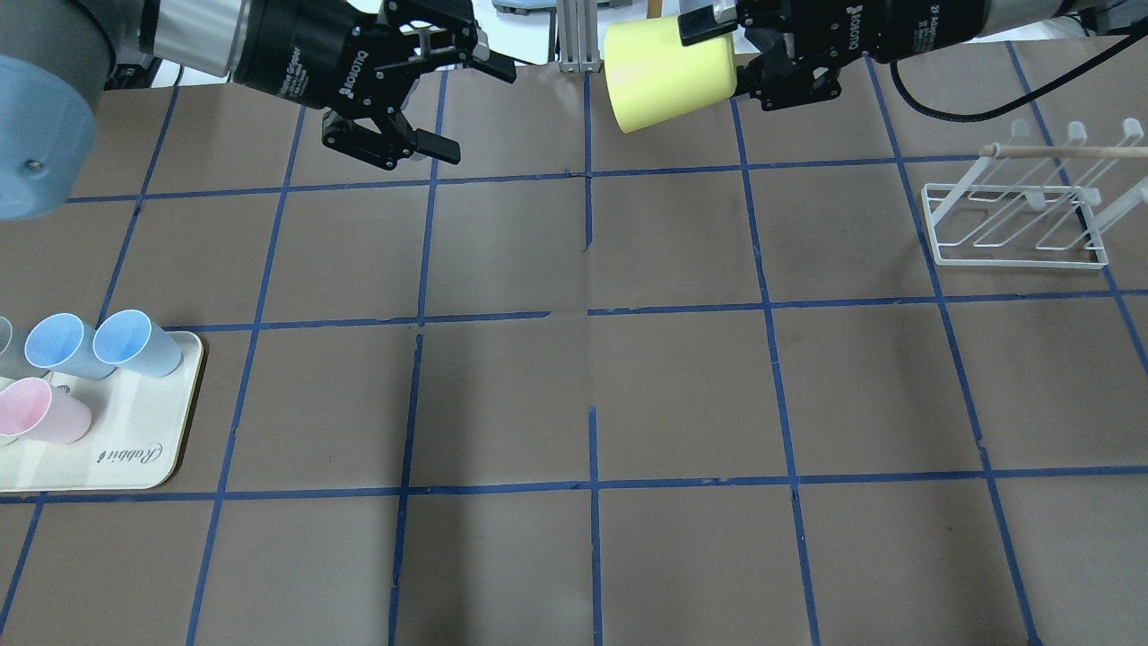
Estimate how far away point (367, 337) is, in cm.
88.9
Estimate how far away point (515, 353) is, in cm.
86.4
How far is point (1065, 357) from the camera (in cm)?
82.6
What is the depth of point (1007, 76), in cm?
101.3
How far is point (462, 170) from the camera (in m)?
0.996
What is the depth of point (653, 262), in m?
0.910
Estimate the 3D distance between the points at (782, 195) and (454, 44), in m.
0.652
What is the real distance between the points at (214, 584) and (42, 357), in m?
0.387
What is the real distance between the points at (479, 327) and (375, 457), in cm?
21.9
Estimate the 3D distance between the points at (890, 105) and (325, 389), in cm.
96.3
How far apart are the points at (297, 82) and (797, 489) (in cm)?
68.4
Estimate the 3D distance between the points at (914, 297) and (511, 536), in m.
0.629
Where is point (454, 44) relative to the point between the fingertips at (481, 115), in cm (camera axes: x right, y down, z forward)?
-0.8, -2.6, -6.7
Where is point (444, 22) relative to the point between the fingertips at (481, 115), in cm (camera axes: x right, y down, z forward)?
-1.0, -3.1, -8.8
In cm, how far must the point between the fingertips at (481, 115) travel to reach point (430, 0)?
10.3
